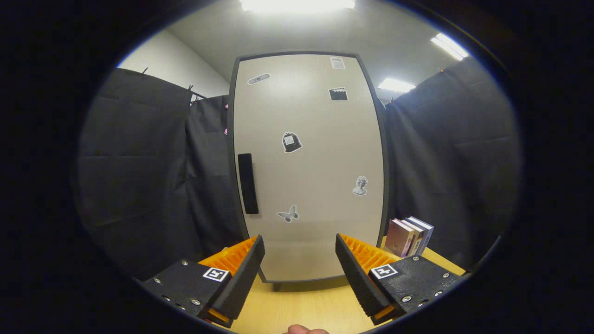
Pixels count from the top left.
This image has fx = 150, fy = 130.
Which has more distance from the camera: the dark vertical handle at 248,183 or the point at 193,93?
point at 193,93
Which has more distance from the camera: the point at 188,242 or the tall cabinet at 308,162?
point at 188,242
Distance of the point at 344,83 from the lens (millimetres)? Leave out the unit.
308
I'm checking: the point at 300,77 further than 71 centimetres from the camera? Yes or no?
No
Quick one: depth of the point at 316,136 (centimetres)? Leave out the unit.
31.7
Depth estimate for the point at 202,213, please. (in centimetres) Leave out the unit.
88.6
